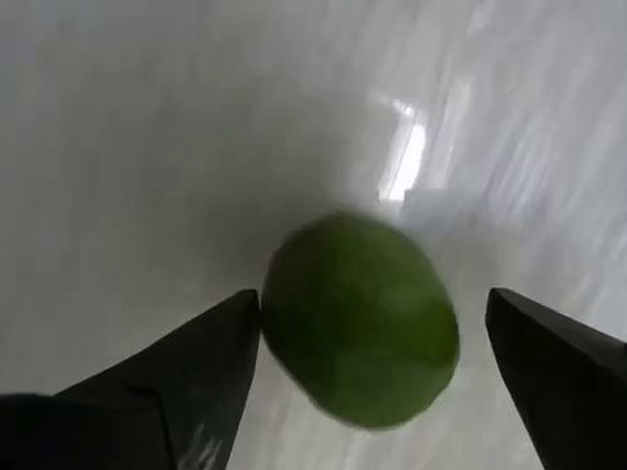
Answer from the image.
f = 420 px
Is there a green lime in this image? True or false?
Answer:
true
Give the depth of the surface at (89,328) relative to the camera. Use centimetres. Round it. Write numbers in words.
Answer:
thirteen centimetres
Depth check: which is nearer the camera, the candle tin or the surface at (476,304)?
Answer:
candle tin not found
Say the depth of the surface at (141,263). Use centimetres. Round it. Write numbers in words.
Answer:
thirteen centimetres
